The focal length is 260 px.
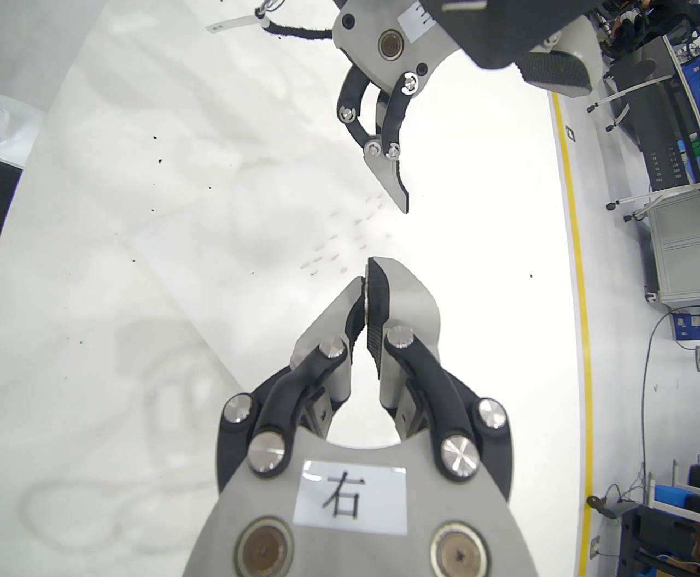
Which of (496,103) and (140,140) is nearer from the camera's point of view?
(140,140)

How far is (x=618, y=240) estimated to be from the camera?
2142 millimetres

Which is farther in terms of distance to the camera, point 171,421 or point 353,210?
point 353,210

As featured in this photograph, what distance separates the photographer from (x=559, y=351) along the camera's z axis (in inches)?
12.49

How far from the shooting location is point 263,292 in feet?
0.64

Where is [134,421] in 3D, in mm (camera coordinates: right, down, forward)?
(-140, 98, 151)

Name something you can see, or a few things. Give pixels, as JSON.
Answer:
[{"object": "key", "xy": [363, 295]}]

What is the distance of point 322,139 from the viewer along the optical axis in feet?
0.82

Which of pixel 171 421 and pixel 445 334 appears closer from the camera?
pixel 171 421

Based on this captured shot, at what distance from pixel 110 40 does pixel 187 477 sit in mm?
348

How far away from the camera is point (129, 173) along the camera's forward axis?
180 mm

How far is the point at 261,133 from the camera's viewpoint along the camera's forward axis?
227 mm

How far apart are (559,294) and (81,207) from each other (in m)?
0.51

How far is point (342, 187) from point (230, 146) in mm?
102

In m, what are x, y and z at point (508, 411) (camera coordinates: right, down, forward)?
(0.167, 0.152, 0.266)

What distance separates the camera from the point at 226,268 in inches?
7.54

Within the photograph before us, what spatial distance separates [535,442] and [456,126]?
15.33 inches

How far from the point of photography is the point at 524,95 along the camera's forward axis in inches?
16.26
